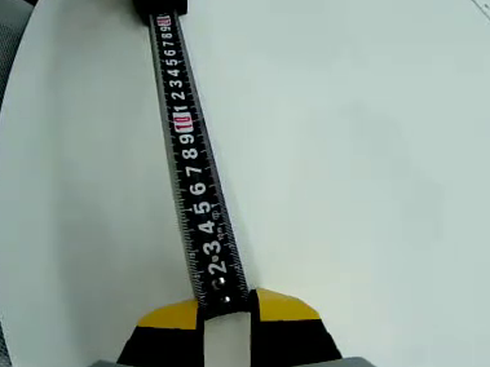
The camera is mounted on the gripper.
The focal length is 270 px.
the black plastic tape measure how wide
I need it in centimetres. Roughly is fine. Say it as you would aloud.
two centimetres
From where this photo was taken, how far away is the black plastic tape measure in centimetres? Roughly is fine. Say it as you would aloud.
twelve centimetres
